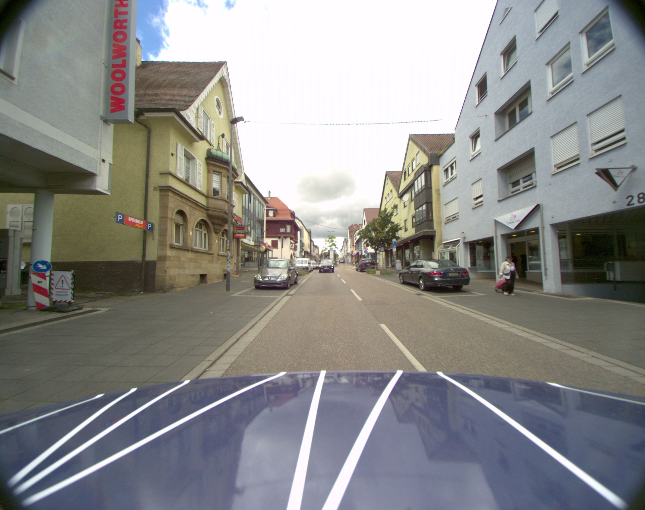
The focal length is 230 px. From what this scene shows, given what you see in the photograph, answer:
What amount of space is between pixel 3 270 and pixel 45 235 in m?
5.04

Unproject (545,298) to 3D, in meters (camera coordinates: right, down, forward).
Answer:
(8.34, 1.52, 8.51)

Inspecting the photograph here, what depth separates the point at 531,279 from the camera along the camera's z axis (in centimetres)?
1166

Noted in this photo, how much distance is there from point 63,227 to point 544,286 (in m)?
20.0

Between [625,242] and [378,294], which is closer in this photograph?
[378,294]

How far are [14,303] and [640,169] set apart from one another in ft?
63.8

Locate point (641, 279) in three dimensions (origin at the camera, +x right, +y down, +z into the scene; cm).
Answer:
(1220, 84, 870)

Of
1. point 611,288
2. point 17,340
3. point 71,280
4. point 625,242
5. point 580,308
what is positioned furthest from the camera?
point 625,242

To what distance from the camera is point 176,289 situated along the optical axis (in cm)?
1022

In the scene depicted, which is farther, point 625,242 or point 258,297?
point 625,242

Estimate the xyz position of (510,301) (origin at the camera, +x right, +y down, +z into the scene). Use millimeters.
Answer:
(6873, 1616, 8346)

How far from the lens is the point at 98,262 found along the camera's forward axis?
31.4 feet

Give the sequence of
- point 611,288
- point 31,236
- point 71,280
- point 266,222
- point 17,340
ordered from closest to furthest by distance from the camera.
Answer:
point 17,340 < point 71,280 < point 611,288 < point 31,236 < point 266,222

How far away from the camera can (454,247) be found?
16.5m

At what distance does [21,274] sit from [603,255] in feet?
85.7

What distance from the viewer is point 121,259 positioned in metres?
9.60

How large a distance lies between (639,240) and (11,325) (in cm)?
2292

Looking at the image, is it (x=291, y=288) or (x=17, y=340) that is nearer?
(x=17, y=340)

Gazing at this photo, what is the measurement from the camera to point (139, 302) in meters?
8.31

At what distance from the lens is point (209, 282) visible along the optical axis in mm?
13283

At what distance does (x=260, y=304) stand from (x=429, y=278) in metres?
7.35

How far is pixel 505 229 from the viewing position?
11.2 meters

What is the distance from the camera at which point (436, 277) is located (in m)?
9.77
